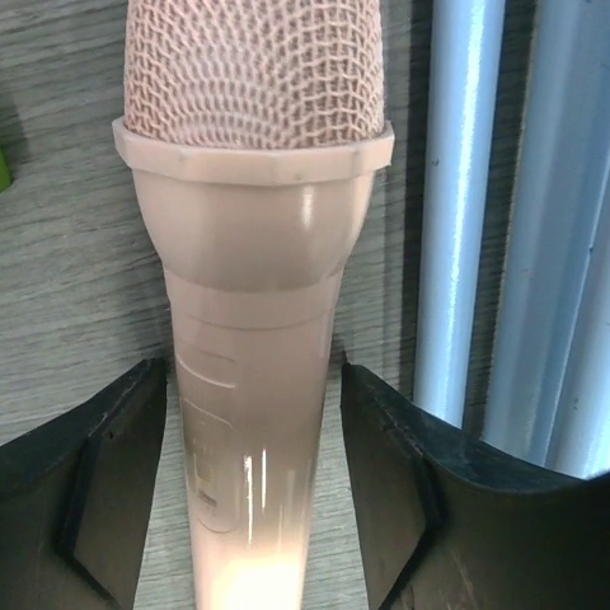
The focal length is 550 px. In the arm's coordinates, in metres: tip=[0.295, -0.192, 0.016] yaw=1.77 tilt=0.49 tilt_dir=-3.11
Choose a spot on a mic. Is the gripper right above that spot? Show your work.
Mic: pixel (254, 139)
Where the gripper would land: (251, 374)
Error right in the image ≈ -0.002 m
Error up in the image ≈ 0.066 m
Image right, in the arm's axes = (cos(yaw), sin(yaw)) = (cos(1.77), sin(1.77)) = (-0.198, 0.980)
Image up, in the arm's axes = (-sin(yaw), cos(yaw)) = (-0.980, -0.198)
Move = error right × image right + error up × image up = -0.002 × (-0.198, 0.980) + 0.066 × (-0.980, -0.198) = (-0.064, -0.015) m
Target = tip + move = (0.295, -0.192) + (-0.064, -0.015) = (0.231, -0.207) m
Distance to move = √((-0.064)² + (-0.015)²) = 0.066 m
Lined up (within 0.02 m)? 0.066 ≥ 0.02, so no
